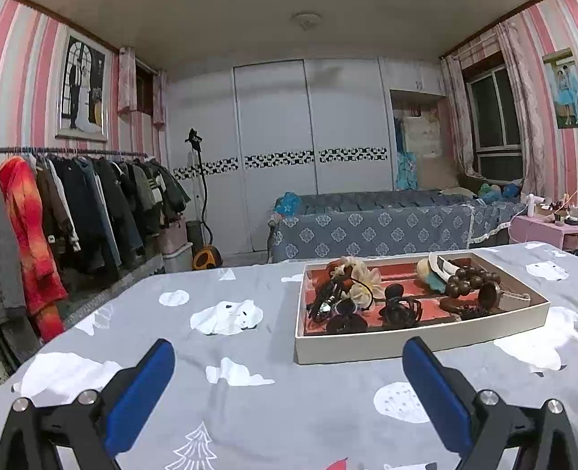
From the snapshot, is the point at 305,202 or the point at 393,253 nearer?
the point at 393,253

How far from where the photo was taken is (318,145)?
133.98 inches

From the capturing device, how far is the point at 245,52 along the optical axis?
305.5 cm

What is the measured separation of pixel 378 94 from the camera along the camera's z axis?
3.22 m

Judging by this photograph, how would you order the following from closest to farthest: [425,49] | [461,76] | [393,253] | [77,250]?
1. [77,250]
2. [393,253]
3. [461,76]
4. [425,49]

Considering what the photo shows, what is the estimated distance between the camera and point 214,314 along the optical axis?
0.39m

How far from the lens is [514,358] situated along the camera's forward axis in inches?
7.78

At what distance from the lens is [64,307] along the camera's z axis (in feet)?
4.00

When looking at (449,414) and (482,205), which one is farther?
(482,205)

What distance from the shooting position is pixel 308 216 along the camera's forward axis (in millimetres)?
1554

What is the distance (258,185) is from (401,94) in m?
2.36

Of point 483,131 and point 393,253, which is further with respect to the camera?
point 483,131

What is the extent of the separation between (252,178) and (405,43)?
2791 millimetres

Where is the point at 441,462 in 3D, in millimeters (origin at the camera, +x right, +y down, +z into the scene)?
(106, 151, 119)

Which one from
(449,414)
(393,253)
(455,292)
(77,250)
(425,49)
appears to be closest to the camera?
(449,414)

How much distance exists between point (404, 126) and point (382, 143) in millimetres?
483

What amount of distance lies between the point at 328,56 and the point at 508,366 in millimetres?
3884

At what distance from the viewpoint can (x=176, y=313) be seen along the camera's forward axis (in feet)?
1.31

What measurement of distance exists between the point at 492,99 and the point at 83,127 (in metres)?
4.28

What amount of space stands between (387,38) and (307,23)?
1100 millimetres

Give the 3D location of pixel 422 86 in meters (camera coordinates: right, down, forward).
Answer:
(1.838, -2.094, 3.141)

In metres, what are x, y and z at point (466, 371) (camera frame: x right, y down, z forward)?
(0.175, 0.129, 0.206)

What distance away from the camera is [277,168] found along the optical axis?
3472 millimetres
